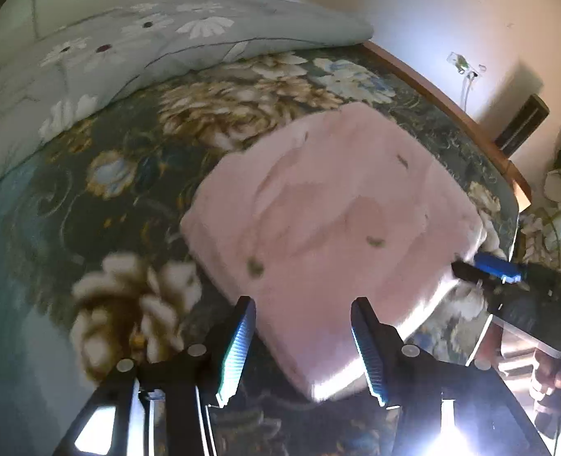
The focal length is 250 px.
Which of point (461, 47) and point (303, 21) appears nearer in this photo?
point (303, 21)

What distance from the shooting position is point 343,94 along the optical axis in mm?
416

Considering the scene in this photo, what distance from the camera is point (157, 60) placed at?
12.92 inches

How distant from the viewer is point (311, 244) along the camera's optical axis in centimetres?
16.5

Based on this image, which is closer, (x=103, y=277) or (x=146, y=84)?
(x=103, y=277)

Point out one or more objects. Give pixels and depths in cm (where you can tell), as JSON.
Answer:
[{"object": "pale daisy-print quilt", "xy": [141, 42]}, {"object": "pink fleecy garment", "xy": [329, 210], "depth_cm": 18.1}, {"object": "dark floral plush blanket", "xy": [104, 201], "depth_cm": 24.0}]

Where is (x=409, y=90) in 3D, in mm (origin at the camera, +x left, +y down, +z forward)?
(-312, -344, 497)

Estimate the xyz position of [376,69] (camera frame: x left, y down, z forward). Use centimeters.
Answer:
(-23.9, -41.3, 52.1)

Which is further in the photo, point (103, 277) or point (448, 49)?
point (448, 49)

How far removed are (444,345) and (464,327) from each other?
0.049 m

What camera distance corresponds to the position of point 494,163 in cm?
43.9

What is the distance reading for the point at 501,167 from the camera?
0.432m

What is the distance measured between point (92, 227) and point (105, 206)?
2.9 centimetres

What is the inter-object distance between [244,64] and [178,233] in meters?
0.372

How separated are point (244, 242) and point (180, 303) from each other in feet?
0.344

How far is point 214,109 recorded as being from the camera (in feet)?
1.100

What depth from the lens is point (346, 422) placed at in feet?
0.584

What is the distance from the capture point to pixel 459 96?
3.505 feet
